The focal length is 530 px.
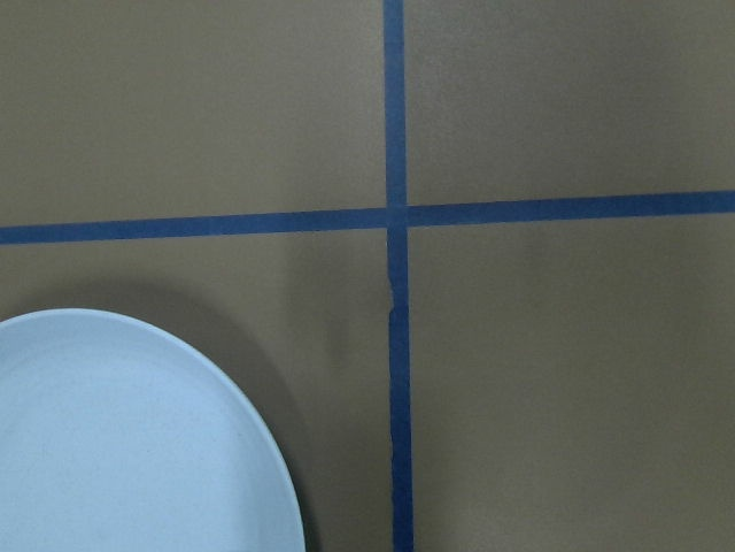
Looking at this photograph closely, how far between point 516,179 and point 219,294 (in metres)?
0.156

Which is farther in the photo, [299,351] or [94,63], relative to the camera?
[94,63]

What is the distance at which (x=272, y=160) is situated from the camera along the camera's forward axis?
268mm

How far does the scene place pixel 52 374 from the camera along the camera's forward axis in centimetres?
27.1

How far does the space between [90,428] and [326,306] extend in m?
0.138

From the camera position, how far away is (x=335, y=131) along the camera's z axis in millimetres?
264

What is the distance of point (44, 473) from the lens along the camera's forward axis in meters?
0.274

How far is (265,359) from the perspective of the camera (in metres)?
0.264

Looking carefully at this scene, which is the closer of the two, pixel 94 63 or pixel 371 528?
pixel 371 528

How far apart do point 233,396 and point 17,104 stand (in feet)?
0.675

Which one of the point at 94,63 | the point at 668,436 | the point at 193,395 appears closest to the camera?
the point at 668,436

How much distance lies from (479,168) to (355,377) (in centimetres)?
11.6

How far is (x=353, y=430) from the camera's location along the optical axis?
25.5 centimetres

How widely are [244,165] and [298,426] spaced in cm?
13.3

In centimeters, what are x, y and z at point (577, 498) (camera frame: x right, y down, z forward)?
(9.3, 10.1, 23.8)

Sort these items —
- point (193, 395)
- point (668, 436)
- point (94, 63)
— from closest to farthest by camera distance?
point (668, 436), point (193, 395), point (94, 63)

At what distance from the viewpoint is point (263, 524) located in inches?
9.78

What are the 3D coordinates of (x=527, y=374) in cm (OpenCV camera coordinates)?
(7.3, 4.6, 24.4)

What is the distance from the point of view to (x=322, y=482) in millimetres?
256

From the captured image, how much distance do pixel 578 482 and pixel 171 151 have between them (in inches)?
10.03

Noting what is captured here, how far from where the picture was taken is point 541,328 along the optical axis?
244 millimetres

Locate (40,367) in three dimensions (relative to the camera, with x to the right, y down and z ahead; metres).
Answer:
(-0.168, 0.048, 0.271)
